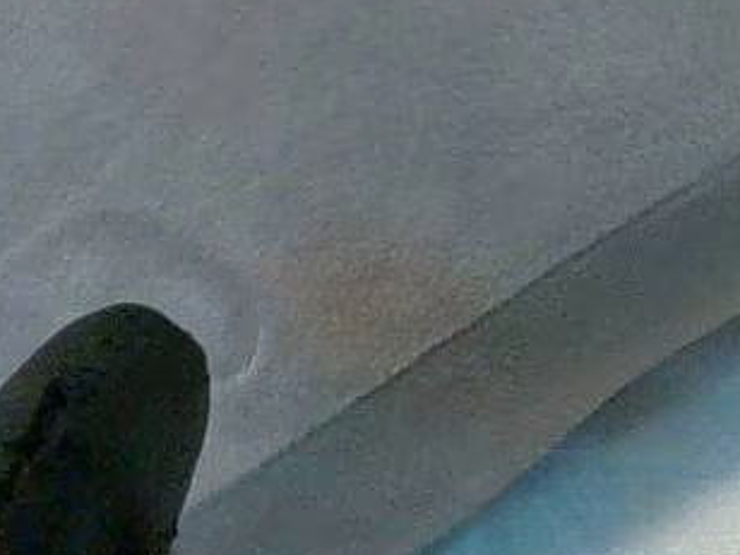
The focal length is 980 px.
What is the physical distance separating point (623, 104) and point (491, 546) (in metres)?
0.126

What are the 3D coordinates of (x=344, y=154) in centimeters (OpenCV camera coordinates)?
(-0.3, -1.7, 13.6)

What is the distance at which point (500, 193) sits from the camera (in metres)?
0.135

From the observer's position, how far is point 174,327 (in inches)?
3.96

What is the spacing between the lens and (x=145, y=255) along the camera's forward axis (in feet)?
0.447

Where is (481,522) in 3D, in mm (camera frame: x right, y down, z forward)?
(27, 58, 228)

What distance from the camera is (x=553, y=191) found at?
0.440ft

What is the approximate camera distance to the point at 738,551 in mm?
199

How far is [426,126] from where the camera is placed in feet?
0.441

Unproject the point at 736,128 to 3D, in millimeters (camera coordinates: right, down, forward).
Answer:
(52, -21, 133)

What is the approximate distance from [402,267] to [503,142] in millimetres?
22

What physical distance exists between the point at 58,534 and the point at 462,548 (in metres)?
0.169

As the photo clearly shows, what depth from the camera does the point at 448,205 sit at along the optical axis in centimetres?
13.5

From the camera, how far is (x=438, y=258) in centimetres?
13.5

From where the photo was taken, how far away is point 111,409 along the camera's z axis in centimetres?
8.2

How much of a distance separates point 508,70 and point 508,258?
0.086ft

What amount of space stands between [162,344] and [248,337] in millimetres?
40
